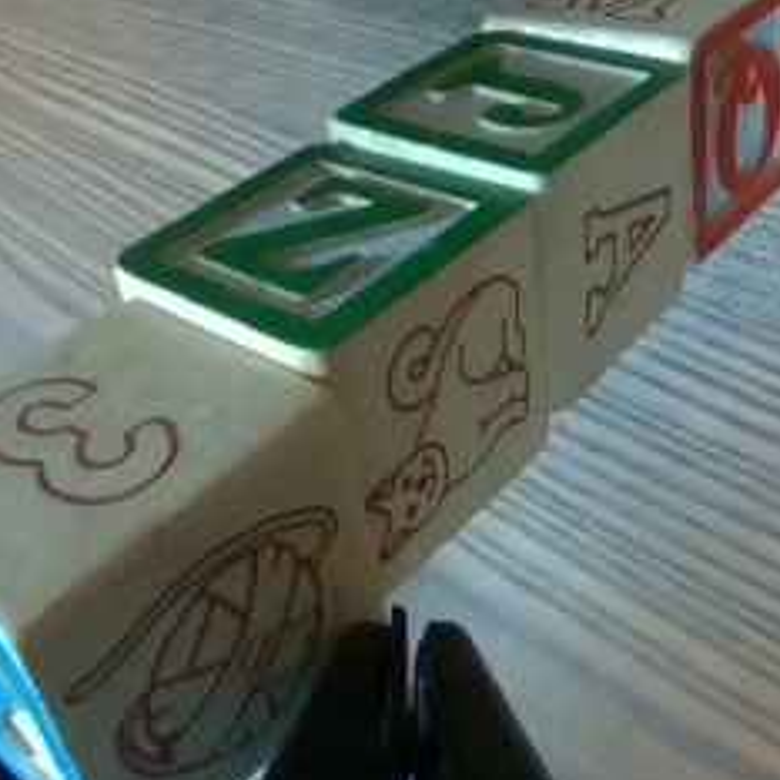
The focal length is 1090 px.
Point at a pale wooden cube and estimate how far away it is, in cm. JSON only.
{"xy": [540, 115], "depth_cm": 11.4}
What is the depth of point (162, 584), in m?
0.077
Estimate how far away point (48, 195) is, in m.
0.384
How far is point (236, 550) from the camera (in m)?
0.082
